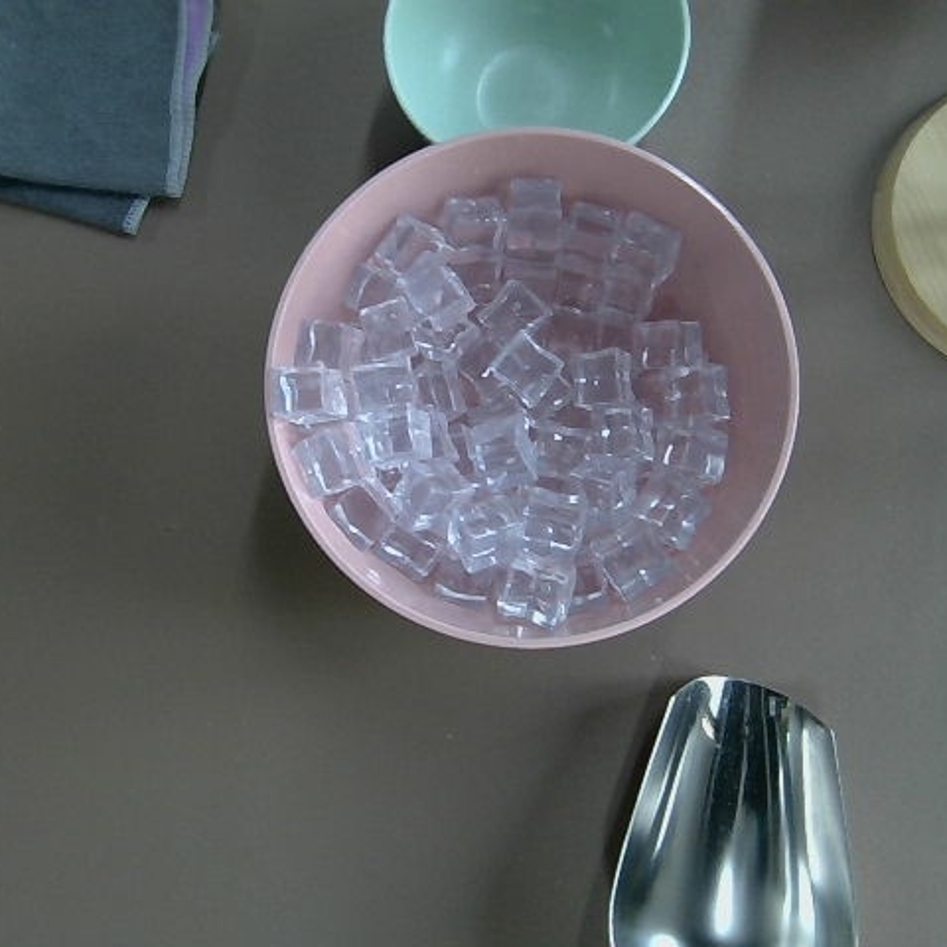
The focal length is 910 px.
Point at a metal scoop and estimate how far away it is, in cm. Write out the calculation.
Position in the image: (736, 843)
Opposite edges: (634, 811), (841, 811)
Size in pixels = 841 - 634 = 207 px
Physical size ≈ 8.6 cm
Depth = focal length * physical size / size in pixels = 910 * 8.6 / 207 = 37.8 cm
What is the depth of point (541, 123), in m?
0.45
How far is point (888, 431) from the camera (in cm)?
42.5
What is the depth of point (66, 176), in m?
0.46
